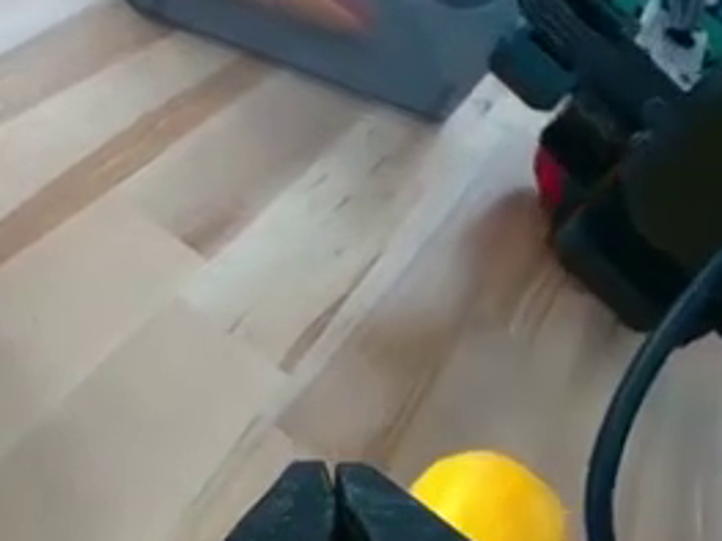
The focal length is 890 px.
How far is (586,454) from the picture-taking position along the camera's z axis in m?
0.34

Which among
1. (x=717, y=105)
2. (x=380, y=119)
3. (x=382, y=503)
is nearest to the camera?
(x=382, y=503)

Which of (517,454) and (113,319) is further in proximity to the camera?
(517,454)

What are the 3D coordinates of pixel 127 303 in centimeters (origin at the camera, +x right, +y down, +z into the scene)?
(-7.4, 1.0, 27.7)

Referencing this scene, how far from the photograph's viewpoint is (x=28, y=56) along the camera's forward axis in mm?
340

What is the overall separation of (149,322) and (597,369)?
0.19m

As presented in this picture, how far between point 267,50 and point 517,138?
149 millimetres

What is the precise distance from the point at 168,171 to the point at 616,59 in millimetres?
170

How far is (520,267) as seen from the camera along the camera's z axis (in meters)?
0.40

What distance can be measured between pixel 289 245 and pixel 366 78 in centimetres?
12.9

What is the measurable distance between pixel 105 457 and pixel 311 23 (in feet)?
0.80

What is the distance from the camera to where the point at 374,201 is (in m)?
0.39

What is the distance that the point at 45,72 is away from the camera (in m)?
0.34

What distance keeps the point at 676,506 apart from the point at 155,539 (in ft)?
0.68

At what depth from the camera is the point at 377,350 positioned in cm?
32.0

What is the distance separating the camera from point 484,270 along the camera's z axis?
0.39 m

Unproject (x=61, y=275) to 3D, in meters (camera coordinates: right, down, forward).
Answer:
(-0.094, 0.002, 0.271)

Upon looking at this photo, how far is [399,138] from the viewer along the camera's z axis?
0.43 m

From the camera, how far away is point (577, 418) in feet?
1.15

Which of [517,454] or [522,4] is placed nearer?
[517,454]

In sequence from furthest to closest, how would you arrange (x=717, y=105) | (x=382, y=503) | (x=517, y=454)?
(x=517, y=454) → (x=717, y=105) → (x=382, y=503)

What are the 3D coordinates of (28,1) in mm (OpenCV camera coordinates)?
(-137, -111, 364)

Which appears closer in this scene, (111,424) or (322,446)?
(111,424)
